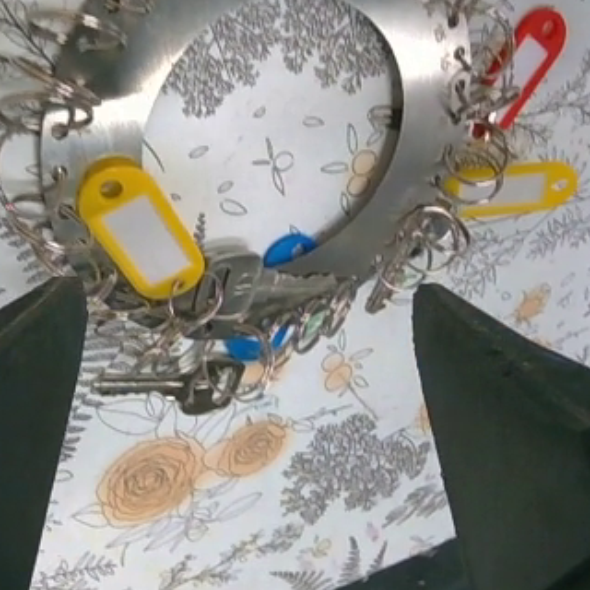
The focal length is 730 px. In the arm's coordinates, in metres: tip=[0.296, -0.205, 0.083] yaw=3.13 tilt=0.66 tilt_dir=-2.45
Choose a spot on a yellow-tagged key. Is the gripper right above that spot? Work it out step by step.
Yellow-tagged key: at (129, 216)
Spot straight below the gripper: (137, 190)
Gap right in the image: about -0.002 m
Gap up in the image: about -0.008 m
Image right, in the arm's axes = (cos(yaw), sin(yaw)) = (cos(3.13), sin(3.13)) = (-1.000, 0.012)
Image up, in the arm's axes = (-sin(yaw), cos(yaw)) = (-0.012, -1.000)
Move = gap right * image right + gap up * image up = -0.002 * (-1.000, 0.012) + (-0.008) * (-0.012, -1.000) = (0.002, 0.008) m
New position = tip + move = (0.296, -0.205) + (0.002, 0.008) = (0.298, -0.197) m
Distance to move = sqrt(0.002^2 + 0.008^2) = 0.008 m
Lined up (within 0.02 m)? 0.008 < 0.02, so yes
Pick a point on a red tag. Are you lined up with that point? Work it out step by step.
Red tag: at (539, 37)
Spot straight below the gripper: (137, 190)
Gap right in the image: about 0.151 m
Gap up in the image: about 0.024 m
Image right, in the arm's axes = (cos(yaw), sin(yaw)) = (cos(3.13), sin(3.13)) = (-1.000, 0.012)
Image up, in the arm's axes = (-sin(yaw), cos(yaw)) = (-0.012, -1.000)
Move = gap right * image right + gap up * image up = 0.151 * (-1.000, 0.012) + 0.024 * (-0.012, -1.000) = (-0.151, -0.022) m
New position = tip + move = (0.296, -0.205) + (-0.151, -0.022) = (0.145, -0.227) m
Distance to move = sqrt((-0.151)^2 + (-0.022)^2) = 0.153 m
Lined up (within 0.02 m)? 0.153 >= 0.02, so no
